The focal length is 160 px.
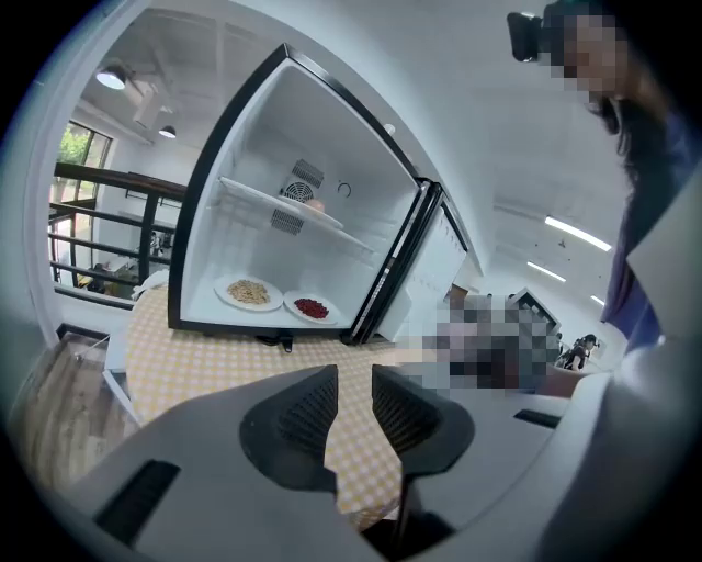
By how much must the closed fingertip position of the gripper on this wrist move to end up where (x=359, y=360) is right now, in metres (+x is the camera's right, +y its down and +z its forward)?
(0.008, 0.150, 0.300)

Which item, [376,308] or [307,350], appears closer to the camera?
[307,350]

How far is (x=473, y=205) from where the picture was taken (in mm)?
2280

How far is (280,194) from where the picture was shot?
383 millimetres

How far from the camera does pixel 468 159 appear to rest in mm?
1716

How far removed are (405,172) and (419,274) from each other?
275mm

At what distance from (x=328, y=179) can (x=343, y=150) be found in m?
0.119

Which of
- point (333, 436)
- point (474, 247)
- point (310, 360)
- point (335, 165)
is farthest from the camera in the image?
point (474, 247)

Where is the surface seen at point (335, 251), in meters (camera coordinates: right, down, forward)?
(-0.059, -0.103, 0.540)

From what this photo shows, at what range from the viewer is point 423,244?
15.43 inches

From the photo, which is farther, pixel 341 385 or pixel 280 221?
pixel 280 221

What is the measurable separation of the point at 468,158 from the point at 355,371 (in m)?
2.862

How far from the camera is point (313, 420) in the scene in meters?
0.074

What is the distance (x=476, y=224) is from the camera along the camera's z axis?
8.609 feet

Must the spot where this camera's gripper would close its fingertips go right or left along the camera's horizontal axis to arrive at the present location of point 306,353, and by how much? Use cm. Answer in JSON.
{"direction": "left", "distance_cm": 11.4}

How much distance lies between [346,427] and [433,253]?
18.67 inches

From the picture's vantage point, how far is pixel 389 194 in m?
0.419

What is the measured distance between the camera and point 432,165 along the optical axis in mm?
1410

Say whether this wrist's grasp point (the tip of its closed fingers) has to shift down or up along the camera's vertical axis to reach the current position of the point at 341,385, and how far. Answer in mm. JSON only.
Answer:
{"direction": "down", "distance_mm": 156}

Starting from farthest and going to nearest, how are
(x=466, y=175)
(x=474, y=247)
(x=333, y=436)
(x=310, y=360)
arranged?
(x=474, y=247) → (x=466, y=175) → (x=310, y=360) → (x=333, y=436)

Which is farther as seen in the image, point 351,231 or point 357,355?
point 351,231

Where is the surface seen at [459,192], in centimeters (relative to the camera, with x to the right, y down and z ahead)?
(144.9, -123.6, 187.6)

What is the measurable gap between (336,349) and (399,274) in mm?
251

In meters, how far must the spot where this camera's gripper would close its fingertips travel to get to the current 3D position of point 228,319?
0.265

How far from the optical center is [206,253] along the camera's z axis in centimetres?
30.7

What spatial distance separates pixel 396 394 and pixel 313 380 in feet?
0.152

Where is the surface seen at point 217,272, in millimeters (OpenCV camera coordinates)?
(-344, -26, 353)
